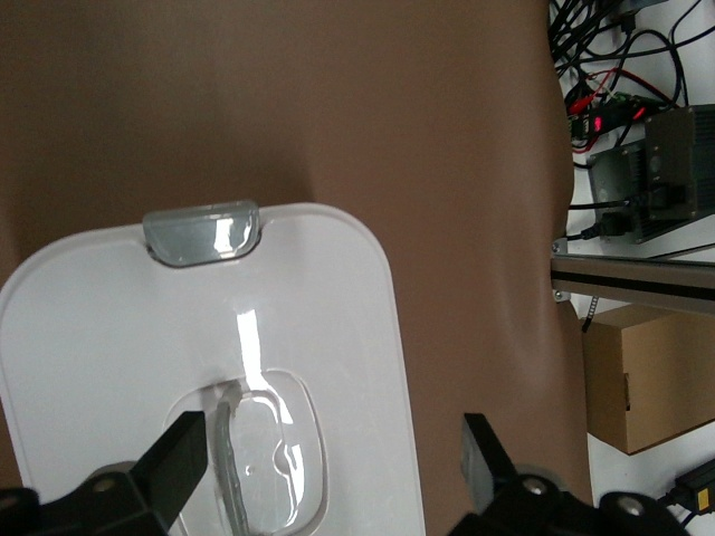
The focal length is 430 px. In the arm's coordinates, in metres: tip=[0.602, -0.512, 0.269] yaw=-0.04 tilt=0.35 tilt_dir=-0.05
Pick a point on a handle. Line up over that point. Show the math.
Handle: pixel (229, 463)
Spot straight below the gripper: (279, 353)
Gap right in the image ~ -0.036 m
Gap up in the image ~ -0.062 m
Image right, in the arm's axes = (cos(yaw), sin(yaw)) = (cos(-0.04), sin(-0.04)) = (0.999, -0.040)
Image up, in the arm's axes = (-sin(yaw), cos(yaw)) = (0.040, 0.999)
Move = gap right * image right + gap up * image up = -0.036 * (0.999, -0.040) + (-0.062) * (0.040, 0.999) = (-0.038, -0.060) m
New position = tip + move = (0.602, -0.512) + (-0.038, -0.060) = (0.564, -0.572) m
Distance to move = sqrt((-0.038)**2 + (-0.060)**2) = 0.071 m
Lined up to begin with (within 0.02 m)? 0.071 >= 0.02, so no
